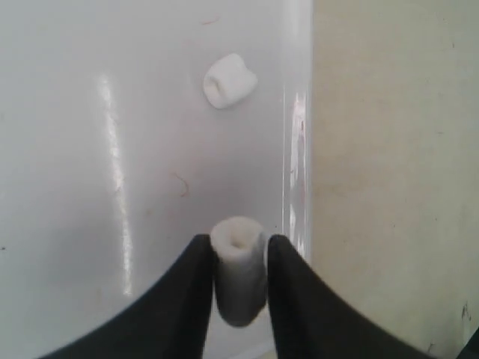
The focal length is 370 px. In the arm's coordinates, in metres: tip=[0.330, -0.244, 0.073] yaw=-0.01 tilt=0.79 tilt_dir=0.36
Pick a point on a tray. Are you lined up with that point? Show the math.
Tray: pixel (75, 188)
Going straight down, the gripper lands at: (243, 260)
Gap right in the image ≈ -0.025 m
Gap up in the image ≈ 0.017 m
Image right, in the arm's axes = (cos(yaw), sin(yaw)) = (cos(-0.01), sin(-0.01)) = (1.000, -0.010)
Image up, in the arm's axes = (-sin(yaw), cos(yaw)) = (0.010, 1.000)
Move = gap right × image right + gap up × image up = -0.025 × (1.000, -0.010) + 0.017 × (0.010, 1.000) = (-0.025, 0.017) m
Goal = tip + move = (0.330, -0.244) + (-0.025, 0.017) = (0.305, -0.227) m
Distance to move = √((-0.025)² + 0.017²) = 0.030 m
Lined up (within 0.02 m)? 0.030 ≥ 0.02, so no
